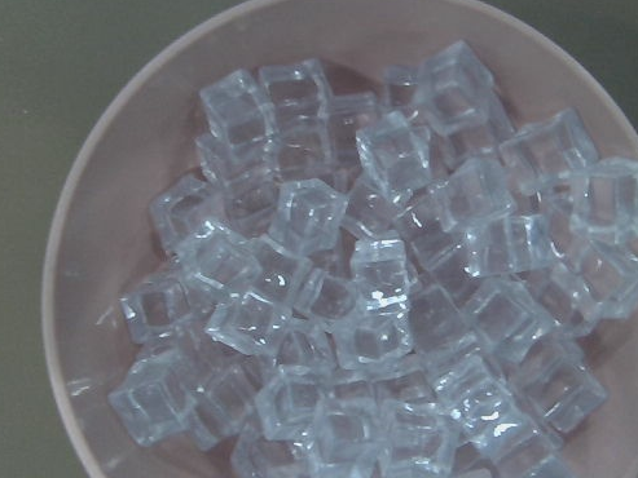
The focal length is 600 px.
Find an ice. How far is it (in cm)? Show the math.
Location: (304, 225)
Edge pixels: (297, 255), (317, 180)
Size in pixels = √((317 − 297)² + (255 − 180)²) = 78 px
Real size ≈ 3.1 cm
Distance = focal length × real size ÷ size in pixels = 600 × 3.1 ÷ 78 = 23.8 cm
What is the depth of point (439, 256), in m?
0.235
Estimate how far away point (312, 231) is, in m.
0.238
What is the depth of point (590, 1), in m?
0.308
